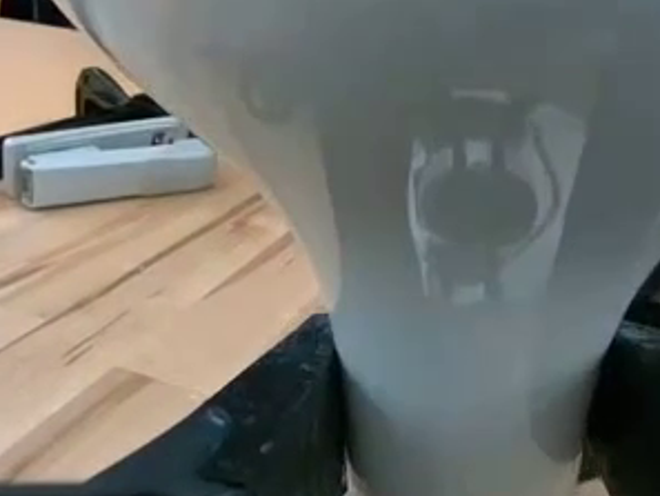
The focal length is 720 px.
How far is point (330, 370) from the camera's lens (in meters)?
0.088

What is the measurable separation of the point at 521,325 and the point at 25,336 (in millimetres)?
262

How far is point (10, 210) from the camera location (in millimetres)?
411

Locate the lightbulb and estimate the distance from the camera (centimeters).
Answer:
[503,81], 5.6 centimeters

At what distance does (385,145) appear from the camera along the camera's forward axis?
63 millimetres

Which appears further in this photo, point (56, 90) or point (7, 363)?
point (56, 90)

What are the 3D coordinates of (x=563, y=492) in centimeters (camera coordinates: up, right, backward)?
(-3.3, 3.1, -9.6)

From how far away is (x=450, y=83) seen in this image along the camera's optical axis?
5.7 cm

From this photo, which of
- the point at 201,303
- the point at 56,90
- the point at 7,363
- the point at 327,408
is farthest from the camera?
the point at 56,90

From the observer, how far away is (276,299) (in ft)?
1.132

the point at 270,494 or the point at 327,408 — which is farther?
the point at 327,408

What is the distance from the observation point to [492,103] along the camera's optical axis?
0.058 metres

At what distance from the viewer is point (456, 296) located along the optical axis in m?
0.075

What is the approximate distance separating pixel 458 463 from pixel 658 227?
38mm

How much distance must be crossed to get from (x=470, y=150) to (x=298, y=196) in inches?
0.78

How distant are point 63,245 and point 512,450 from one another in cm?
33.2

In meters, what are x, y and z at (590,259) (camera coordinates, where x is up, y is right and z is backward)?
(-0.001, 0.027, -0.072)

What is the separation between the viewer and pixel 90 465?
0.231 m
